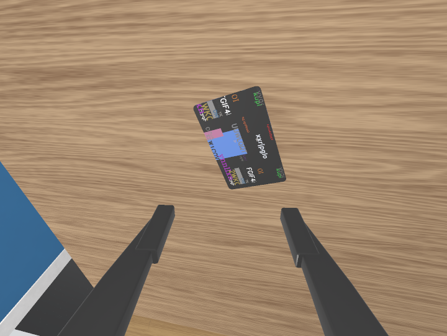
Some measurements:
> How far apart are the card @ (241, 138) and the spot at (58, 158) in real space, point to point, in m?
approximately 0.200 meters
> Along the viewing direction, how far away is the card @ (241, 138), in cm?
approximately 18.9 centimeters
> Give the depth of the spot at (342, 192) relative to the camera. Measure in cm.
approximately 20.0 centimeters
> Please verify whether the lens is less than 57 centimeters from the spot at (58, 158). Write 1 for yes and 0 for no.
1
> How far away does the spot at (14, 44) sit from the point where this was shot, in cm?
approximately 18.3 centimeters
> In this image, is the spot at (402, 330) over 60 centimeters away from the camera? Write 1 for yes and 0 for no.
0
